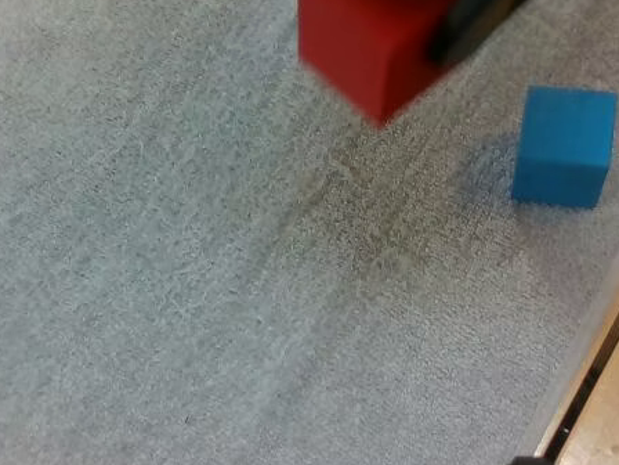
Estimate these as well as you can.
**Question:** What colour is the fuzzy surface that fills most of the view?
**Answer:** Pale grey

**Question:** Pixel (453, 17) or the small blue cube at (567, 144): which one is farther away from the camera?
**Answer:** The small blue cube at (567, 144), it's more distant.

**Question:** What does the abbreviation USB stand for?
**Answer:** Universal Serial Bus

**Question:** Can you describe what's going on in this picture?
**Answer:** A red block is at the top of the view, next to a dark, blurry part that looks like a gripper finger. A blue block sits off to the right on a pale, fuzzy, cloth-like surface. A bit of light brown surface with a dark gap shows in the lower right corner.

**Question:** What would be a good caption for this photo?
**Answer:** A red block and a blue block seen above a soft, pale grey surface.

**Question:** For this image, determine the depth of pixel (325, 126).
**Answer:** It's 0.451 meters away.

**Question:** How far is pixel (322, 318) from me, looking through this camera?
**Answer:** Somewhere near 0.407 meters.

